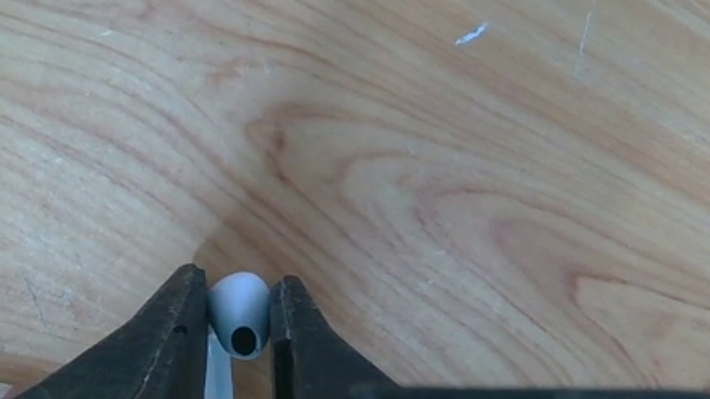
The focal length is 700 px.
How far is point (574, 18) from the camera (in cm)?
14.0
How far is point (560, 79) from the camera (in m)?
0.14
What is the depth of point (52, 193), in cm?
14.9
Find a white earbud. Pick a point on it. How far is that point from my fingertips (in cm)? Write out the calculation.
Where the fingertips would meet: pixel (238, 282), depth ≈ 14.9 cm
White earbud: pixel (236, 298), depth ≈ 14.1 cm
Forward = object depth - fingertip depth = 14.1 - 14.9 = -0.8 cm
Right of the fingertips ≈ 0.0 cm
Down from the fingertips ≈ 0.2 cm
Total distance = √(forward² + right² + down²) = √((-0.8)² + 0.0² + 0.2²) = 0.8 cm
